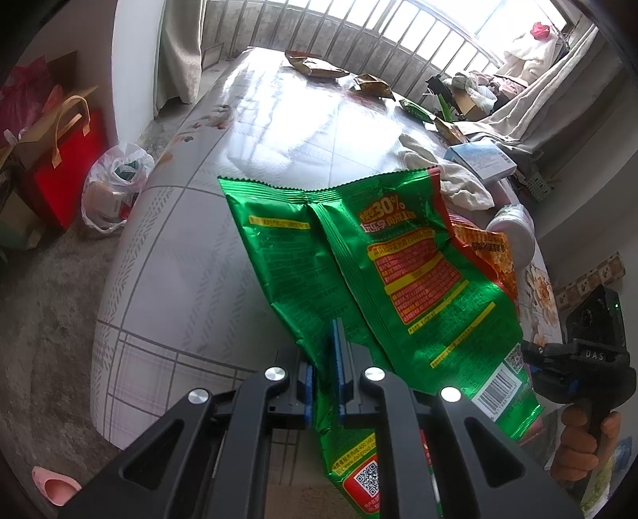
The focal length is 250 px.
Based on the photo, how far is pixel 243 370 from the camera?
11.4 centimetres

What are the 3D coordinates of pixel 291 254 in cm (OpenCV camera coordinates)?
(-1.2, -0.7, 11.0)

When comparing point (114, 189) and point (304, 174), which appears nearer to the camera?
point (304, 174)

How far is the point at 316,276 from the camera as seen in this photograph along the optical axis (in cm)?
11.7

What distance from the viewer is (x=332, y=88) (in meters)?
0.332

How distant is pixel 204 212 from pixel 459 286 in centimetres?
18.3

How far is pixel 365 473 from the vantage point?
9.1 cm

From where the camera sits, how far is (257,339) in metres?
0.124

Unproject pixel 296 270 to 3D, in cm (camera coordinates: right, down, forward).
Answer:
(-1.0, 0.0, 11.0)

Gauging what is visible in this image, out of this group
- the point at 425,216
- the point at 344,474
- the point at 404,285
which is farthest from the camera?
the point at 425,216

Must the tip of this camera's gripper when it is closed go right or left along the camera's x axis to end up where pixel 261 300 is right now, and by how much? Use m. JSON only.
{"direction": "left", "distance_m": 0.032}

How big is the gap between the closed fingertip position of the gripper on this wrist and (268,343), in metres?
0.028

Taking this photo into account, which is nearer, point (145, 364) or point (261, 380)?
point (261, 380)

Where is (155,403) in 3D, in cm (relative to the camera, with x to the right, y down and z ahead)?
(-8.1, 6.7, 8.8)

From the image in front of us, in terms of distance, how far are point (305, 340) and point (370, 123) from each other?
32.6 cm

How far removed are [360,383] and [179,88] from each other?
1.401 metres

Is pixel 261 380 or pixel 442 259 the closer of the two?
pixel 261 380

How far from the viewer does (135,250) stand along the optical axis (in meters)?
0.120

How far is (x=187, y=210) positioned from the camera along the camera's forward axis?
0.143 meters

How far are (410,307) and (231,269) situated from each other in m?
0.109

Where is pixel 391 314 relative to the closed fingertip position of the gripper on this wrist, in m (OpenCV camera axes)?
(0.041, -0.009, 0.003)

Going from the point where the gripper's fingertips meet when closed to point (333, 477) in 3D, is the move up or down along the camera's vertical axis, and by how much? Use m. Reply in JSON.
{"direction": "down", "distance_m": 0.070}

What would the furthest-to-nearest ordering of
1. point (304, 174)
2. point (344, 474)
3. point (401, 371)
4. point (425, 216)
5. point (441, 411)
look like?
point (304, 174) → point (425, 216) → point (401, 371) → point (344, 474) → point (441, 411)

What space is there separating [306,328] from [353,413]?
4.4 cm

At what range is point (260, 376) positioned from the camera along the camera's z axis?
73 mm

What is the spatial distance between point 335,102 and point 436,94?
5.031ft

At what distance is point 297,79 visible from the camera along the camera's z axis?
31.1 cm
